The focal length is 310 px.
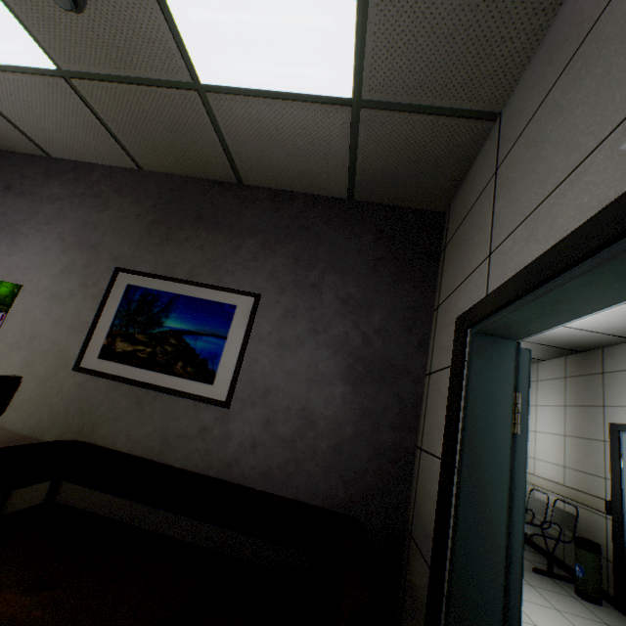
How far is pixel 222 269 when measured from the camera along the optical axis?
8.57 feet

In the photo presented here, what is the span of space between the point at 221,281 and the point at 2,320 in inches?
73.4

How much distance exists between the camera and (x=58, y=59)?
201cm

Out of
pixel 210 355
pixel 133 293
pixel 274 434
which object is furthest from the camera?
pixel 133 293

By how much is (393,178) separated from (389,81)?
0.74 meters

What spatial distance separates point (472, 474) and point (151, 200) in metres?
3.17

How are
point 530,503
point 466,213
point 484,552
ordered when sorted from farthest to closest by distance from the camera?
point 530,503 > point 466,213 > point 484,552

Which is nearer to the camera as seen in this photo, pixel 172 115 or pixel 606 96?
pixel 606 96

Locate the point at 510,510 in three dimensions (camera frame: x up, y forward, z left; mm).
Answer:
(-841, 1335, -841)

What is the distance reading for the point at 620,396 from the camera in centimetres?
432

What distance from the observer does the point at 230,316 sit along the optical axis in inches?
97.5

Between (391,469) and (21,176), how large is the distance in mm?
4252

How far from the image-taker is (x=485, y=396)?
1.44 metres

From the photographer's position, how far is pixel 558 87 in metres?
1.15

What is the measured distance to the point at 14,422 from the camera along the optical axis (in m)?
2.38

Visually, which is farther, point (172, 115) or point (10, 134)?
point (10, 134)

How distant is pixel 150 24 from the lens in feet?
5.52

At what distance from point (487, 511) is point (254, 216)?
252cm

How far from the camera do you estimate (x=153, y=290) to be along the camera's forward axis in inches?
102

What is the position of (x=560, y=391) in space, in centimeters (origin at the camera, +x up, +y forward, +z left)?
(-139, 551, -437)

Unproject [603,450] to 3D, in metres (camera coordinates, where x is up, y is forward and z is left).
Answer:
(-1.94, 4.42, -4.11)

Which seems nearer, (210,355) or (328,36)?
(328,36)

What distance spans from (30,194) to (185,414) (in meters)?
2.67
